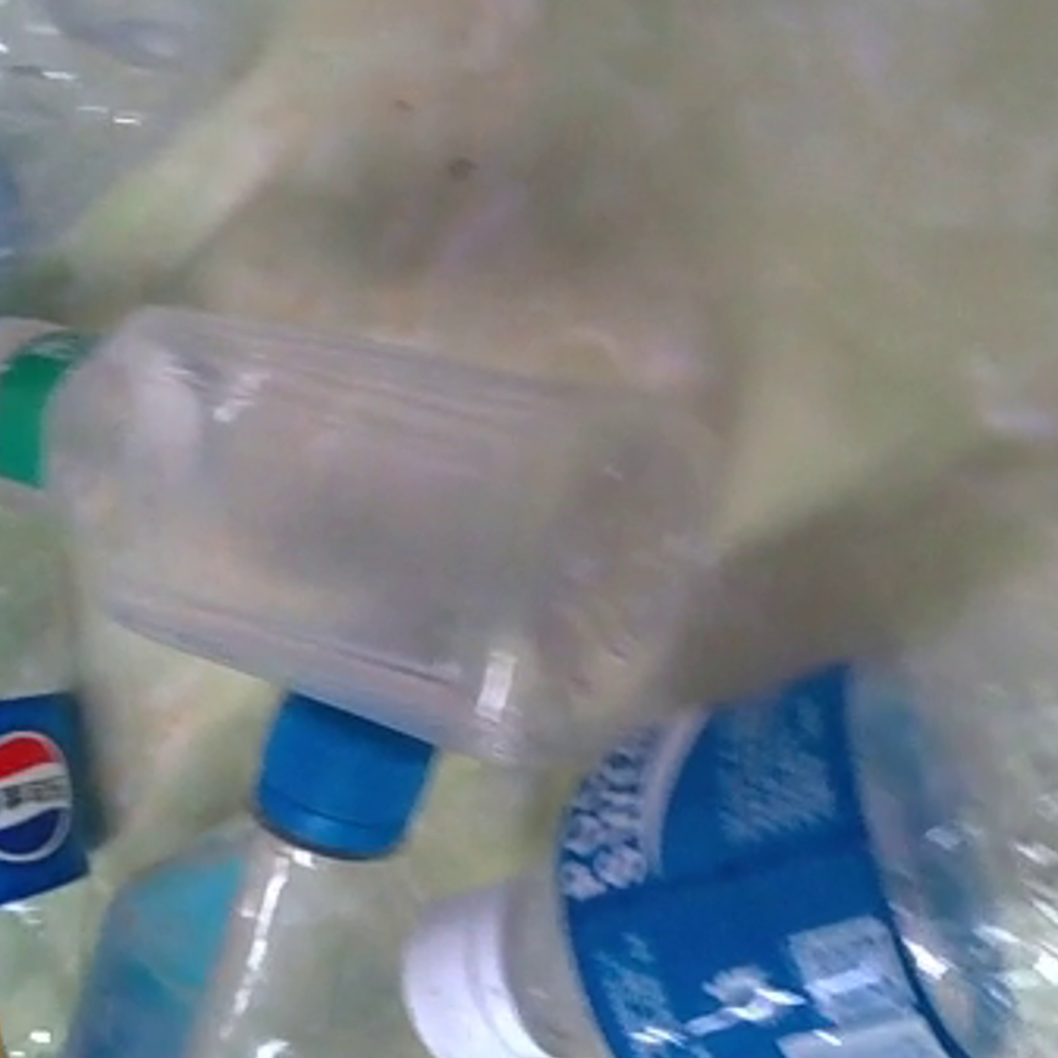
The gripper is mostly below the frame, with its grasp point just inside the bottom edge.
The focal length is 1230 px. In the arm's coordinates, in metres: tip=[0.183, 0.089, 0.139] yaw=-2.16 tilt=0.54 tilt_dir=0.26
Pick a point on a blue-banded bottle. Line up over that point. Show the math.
Blue-banded bottle: at (833, 874)
Going straight down, the gripper lands at: (842, 788)
Gap right in the image ≈ 0.000 m
Gap up in the image ≈ -0.009 m
Image right, in the arm's axes = (cos(yaw), sin(yaw)) = (cos(-2.16), sin(-2.16)) = (-0.556, -0.831)
Image up, in the arm's axes = (-sin(yaw), cos(yaw)) = (0.831, -0.556)
Move = gap right × image right + gap up × image up = 0.000 × (-0.556, -0.831) + (-0.009) × (0.831, -0.556) = (-0.007, 0.005) m
Goal = tip + move = (0.183, 0.089) + (-0.007, 0.005) = (0.176, 0.094) m
Distance to move = √((-0.007)² + 0.005²) = 0.009 m
Lined up before moving (within 0.02 m)? 0.009 < 0.02, so yes
